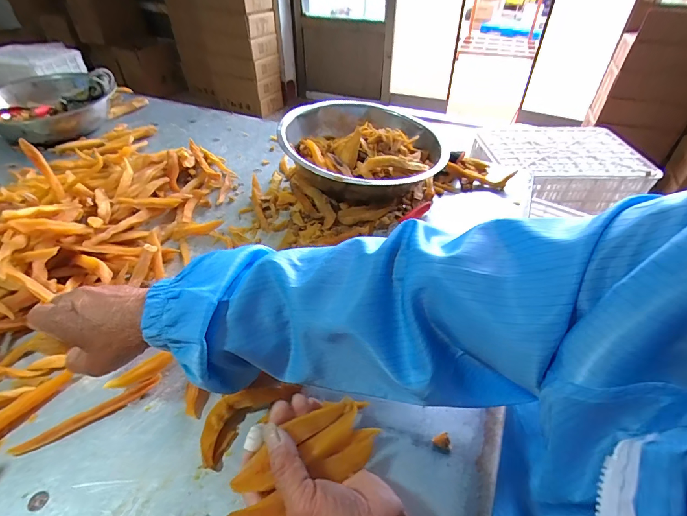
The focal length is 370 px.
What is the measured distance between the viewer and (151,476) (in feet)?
1.103

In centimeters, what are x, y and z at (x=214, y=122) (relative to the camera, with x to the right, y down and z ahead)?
(-32.3, -33.9, 92.3)

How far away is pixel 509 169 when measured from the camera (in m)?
1.113

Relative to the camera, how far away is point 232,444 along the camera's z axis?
0.354 metres

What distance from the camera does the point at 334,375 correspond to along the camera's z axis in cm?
32.8

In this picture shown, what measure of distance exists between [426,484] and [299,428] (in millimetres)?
126

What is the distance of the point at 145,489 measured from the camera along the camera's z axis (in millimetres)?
328

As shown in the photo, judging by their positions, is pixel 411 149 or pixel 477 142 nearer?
pixel 411 149

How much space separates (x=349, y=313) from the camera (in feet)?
0.939

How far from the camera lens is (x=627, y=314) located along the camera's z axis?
189 millimetres

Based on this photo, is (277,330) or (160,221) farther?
(160,221)

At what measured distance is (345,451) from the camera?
1.020 feet

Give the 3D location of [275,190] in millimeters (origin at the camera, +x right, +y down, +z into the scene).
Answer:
(-123, -123, 667)

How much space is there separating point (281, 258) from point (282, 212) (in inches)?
13.18

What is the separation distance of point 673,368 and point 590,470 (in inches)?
3.38

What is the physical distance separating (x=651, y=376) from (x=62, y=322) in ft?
1.380

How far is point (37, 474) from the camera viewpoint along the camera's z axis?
0.333m

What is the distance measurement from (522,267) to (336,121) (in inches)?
24.06

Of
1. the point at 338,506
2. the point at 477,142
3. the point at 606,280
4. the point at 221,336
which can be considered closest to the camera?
the point at 606,280

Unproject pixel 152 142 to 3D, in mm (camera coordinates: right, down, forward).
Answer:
(-438, -266, 845)

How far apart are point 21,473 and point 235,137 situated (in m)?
0.725

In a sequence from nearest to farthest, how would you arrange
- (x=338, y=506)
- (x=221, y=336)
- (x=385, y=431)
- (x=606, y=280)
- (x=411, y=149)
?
(x=606, y=280), (x=338, y=506), (x=221, y=336), (x=385, y=431), (x=411, y=149)

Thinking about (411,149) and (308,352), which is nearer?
(308,352)
